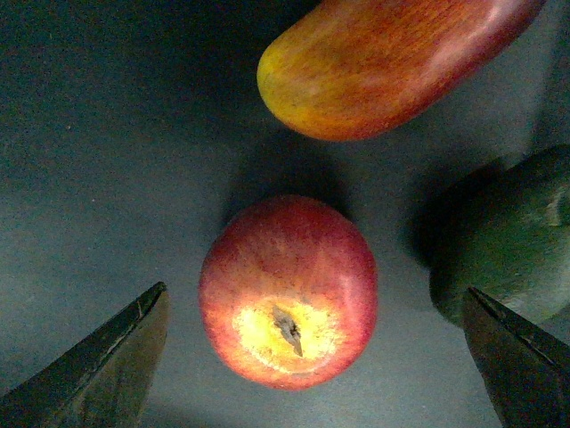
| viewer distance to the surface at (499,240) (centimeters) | 15 |
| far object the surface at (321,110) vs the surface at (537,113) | surface at (537,113) |
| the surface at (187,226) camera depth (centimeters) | 18 |
